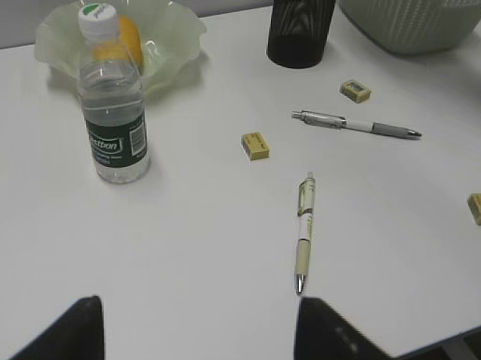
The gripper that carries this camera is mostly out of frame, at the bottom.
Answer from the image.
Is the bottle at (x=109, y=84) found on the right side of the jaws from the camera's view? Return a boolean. false
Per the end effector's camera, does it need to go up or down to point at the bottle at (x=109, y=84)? up
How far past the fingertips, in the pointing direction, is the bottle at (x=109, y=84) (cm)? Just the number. 31.3
